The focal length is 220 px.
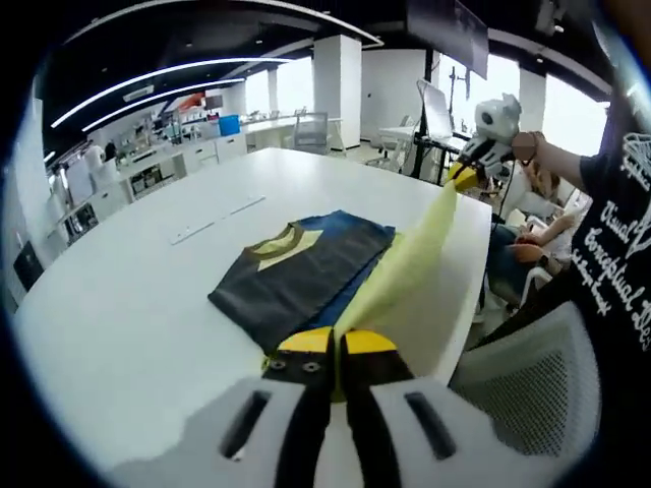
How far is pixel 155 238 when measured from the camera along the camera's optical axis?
0.432 meters

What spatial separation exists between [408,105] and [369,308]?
4.855 m

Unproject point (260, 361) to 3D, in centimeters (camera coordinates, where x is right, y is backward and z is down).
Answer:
(-9.1, -22.5, 14.9)

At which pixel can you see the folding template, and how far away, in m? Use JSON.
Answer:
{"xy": [218, 221], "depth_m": 0.489}

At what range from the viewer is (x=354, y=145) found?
14.228 ft

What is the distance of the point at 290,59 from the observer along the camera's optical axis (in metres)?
4.060

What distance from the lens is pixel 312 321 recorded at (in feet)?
0.883

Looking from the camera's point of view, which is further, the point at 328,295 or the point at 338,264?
the point at 338,264

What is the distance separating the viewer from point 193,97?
4163 millimetres

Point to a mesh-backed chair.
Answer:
(529, 381)

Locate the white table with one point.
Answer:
(132, 305)

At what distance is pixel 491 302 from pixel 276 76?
677.6 cm

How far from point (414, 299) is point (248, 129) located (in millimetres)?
3042

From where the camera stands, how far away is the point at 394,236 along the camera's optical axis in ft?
1.392

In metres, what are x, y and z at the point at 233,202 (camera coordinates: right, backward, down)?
(-0.292, -0.566, -0.110)

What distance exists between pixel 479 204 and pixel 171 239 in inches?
35.32

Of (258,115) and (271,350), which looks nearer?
(271,350)

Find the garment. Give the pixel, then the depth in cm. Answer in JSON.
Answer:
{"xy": [300, 272], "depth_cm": 34.3}

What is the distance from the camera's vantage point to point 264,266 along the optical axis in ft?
1.162

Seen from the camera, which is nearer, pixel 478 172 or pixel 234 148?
pixel 478 172

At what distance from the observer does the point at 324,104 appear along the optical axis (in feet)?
12.262
